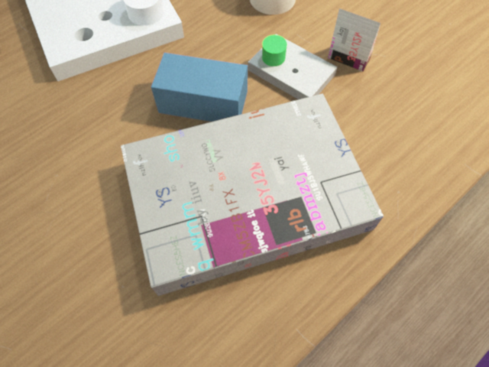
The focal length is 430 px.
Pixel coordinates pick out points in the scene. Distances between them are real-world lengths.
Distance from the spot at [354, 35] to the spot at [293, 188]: 22 cm
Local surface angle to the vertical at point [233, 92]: 90°
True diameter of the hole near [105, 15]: 2 cm
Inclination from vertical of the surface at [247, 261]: 1°
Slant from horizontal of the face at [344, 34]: 90°
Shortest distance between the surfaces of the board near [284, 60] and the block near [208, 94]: 3 cm
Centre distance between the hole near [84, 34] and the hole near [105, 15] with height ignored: 4 cm
